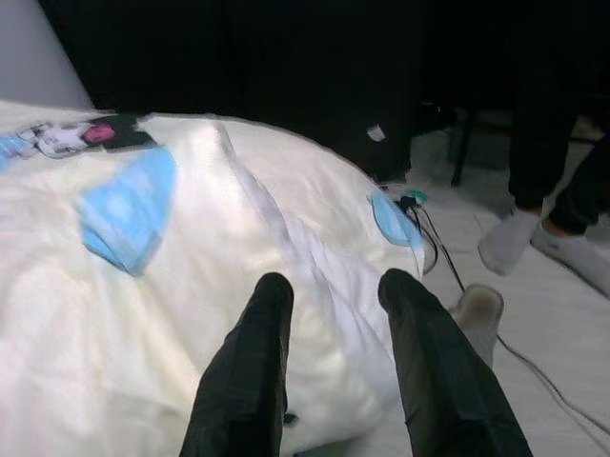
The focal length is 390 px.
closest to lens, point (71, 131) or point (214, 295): point (214, 295)
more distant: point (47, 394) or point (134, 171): point (134, 171)
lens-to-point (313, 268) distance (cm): 24
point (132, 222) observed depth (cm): 24
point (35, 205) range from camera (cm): 40
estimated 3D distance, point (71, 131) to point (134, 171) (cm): 37
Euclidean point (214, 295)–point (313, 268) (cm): 6
